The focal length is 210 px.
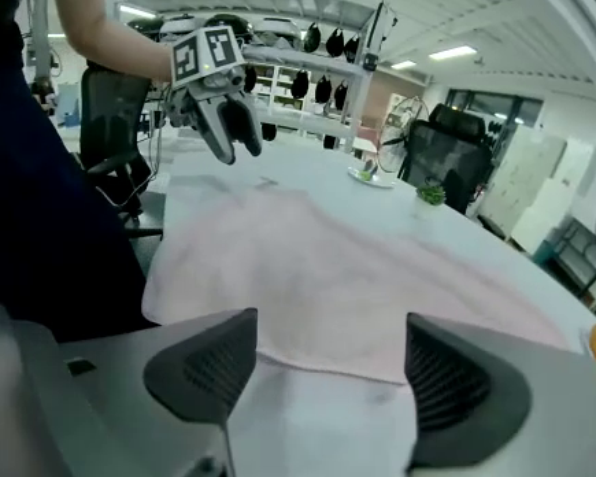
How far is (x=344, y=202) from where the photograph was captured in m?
0.44

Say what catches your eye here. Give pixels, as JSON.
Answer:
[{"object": "white table", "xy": [324, 451]}]

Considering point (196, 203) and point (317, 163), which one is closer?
point (196, 203)

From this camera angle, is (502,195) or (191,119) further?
(502,195)

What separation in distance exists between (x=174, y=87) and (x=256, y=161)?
1.128ft

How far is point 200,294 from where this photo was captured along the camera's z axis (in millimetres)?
223

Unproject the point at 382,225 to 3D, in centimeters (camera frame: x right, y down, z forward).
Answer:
(16.6, -2.4, 38.1)

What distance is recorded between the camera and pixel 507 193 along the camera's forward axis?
6.886 feet

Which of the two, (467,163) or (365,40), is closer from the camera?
(467,163)

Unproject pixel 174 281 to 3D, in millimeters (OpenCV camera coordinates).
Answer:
(-144, 52, 229)

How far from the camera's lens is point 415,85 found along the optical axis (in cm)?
395.1

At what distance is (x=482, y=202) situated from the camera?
2596 millimetres

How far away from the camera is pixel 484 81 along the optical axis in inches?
100.47

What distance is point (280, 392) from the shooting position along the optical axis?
156mm

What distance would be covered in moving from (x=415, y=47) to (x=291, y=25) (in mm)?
3567

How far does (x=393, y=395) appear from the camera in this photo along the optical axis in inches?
6.07

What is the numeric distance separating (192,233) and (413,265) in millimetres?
343

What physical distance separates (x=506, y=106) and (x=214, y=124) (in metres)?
5.30
